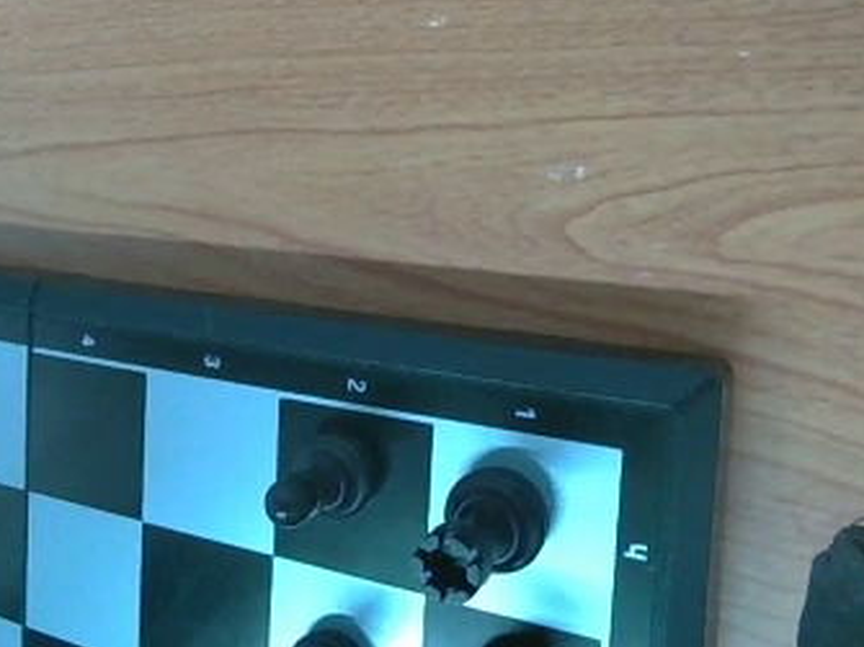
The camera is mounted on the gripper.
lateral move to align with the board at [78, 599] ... left by 0.055 meters
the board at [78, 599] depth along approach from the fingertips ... 0.090 meters
